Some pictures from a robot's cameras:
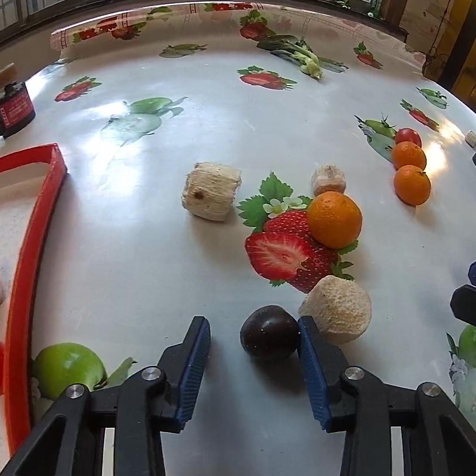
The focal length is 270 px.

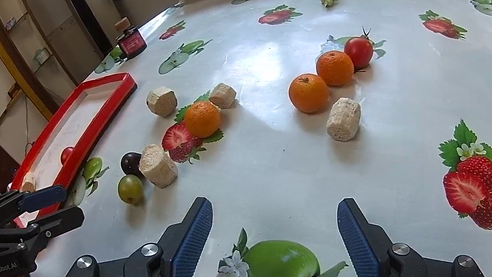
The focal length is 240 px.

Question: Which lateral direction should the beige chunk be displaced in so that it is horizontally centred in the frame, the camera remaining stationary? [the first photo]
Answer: left

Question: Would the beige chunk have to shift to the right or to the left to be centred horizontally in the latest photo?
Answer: left

